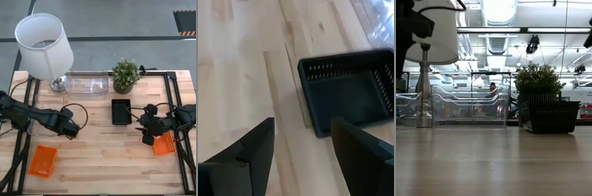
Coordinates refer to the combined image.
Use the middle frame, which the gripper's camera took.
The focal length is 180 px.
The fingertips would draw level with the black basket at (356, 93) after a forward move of 0.19 metres.
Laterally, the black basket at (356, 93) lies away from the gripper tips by 0.10 metres to the right.
